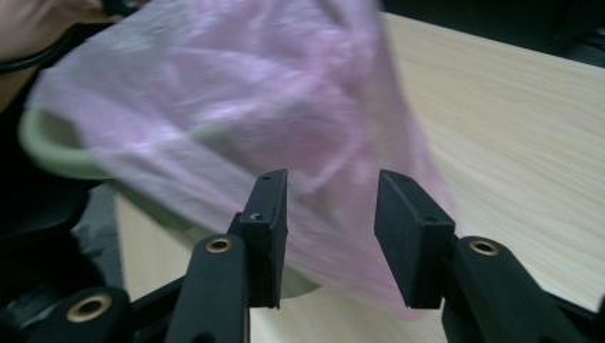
Of the spot at pixel x=534, y=192 and the spot at pixel x=555, y=43, the more remote from the camera is the spot at pixel x=555, y=43.
Between the spot at pixel x=474, y=169 and the spot at pixel x=572, y=246, the one that comes first in depth is the spot at pixel x=572, y=246.
Depth-wise, of the spot at pixel x=562, y=242 and the spot at pixel x=528, y=183, the nearer is the spot at pixel x=562, y=242.
Measured from the camera, the spot at pixel x=572, y=155 is 29.8 centimeters away.
The actual distance between the spot at pixel x=474, y=169 and the spot at pixel x=555, y=43 is close to 153.3 centimeters.
